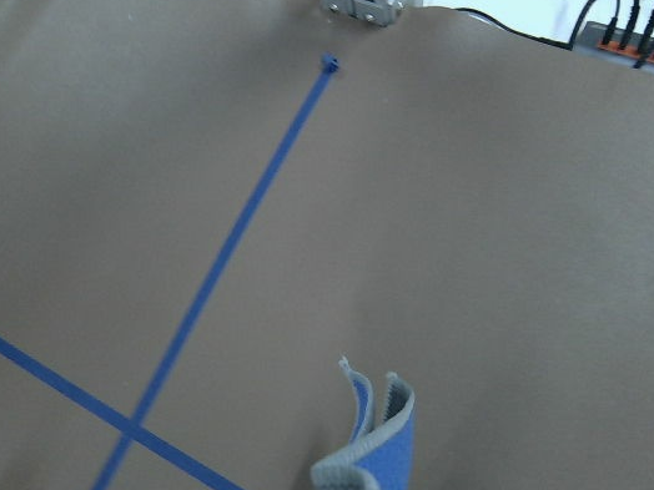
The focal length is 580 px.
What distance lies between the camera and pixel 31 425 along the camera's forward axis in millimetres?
435

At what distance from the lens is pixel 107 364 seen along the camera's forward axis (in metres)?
0.443

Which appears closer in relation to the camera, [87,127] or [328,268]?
[328,268]

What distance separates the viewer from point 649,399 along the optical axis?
1.197 ft

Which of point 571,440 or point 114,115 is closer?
point 571,440

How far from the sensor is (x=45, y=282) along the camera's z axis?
48.1cm

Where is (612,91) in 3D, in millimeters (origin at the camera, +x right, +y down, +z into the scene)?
(217, -117, 448)

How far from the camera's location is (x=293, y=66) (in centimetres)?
51.5

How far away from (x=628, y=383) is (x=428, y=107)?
25.0 cm

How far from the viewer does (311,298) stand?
1.417 ft

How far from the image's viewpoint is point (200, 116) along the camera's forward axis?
51.5 cm

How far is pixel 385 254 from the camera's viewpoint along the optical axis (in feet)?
1.424

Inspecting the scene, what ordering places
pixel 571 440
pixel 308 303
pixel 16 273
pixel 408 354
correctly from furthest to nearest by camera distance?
pixel 16 273 > pixel 308 303 > pixel 408 354 > pixel 571 440

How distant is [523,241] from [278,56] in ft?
0.885

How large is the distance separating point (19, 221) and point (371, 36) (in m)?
0.353

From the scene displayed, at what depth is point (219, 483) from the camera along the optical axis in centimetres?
39.4

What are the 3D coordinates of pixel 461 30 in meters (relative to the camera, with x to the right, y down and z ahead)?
(0.113, -0.181, 0.495)

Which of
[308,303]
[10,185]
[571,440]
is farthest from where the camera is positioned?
[10,185]

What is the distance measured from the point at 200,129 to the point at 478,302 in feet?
0.920

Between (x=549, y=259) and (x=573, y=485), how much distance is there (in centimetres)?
14.8

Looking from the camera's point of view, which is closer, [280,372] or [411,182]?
[280,372]

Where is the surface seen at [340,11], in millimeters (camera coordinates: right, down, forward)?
(12, -211, 527)

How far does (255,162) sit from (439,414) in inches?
9.81
